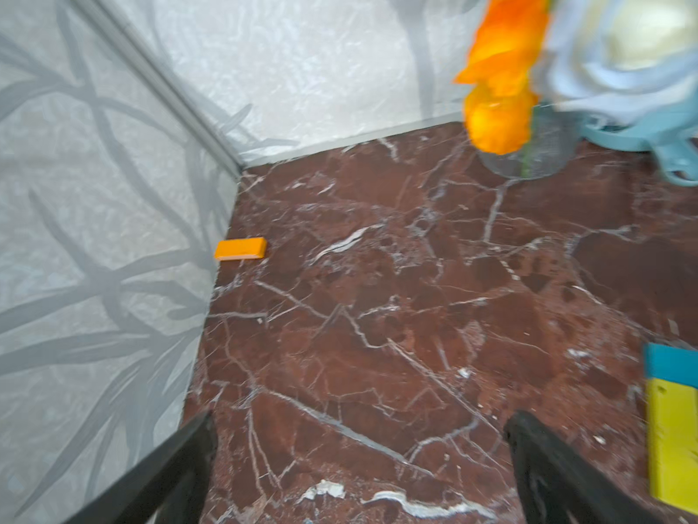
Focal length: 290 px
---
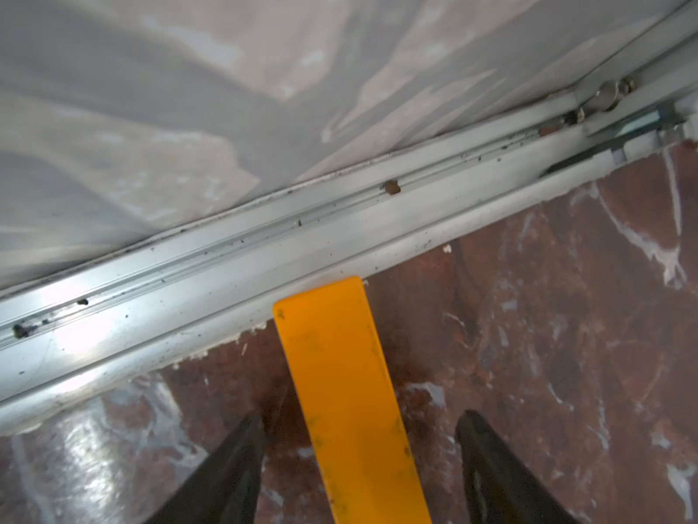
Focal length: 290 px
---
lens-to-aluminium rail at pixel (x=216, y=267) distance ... 0.14 m
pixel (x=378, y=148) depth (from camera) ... 0.15 m
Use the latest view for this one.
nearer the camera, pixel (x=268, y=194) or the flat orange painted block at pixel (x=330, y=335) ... The flat orange painted block at pixel (x=330, y=335)
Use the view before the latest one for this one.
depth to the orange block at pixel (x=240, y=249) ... 0.48 m
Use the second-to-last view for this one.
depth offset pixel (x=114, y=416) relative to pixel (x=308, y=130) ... -0.16 m
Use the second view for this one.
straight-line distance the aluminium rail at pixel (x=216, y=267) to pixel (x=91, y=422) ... 0.07 m
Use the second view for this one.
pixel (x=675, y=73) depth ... 0.13 m
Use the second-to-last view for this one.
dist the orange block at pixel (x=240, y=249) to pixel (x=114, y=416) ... 0.25 m
